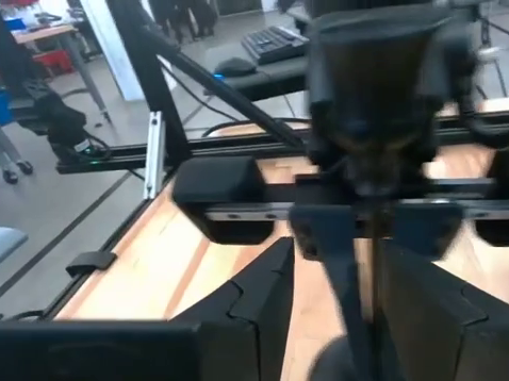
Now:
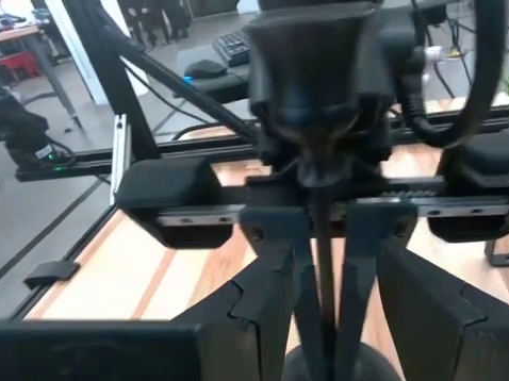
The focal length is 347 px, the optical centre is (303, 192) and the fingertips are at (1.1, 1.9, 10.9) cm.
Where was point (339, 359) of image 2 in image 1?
[385, 357]
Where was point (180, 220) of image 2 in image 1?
[227, 216]
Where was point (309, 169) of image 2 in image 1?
[365, 174]
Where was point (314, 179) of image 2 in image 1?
[371, 185]
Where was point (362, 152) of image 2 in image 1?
[410, 154]
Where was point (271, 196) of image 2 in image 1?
[317, 194]
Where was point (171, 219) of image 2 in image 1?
[219, 214]
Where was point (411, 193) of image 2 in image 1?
[458, 194]
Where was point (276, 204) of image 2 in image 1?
[323, 203]
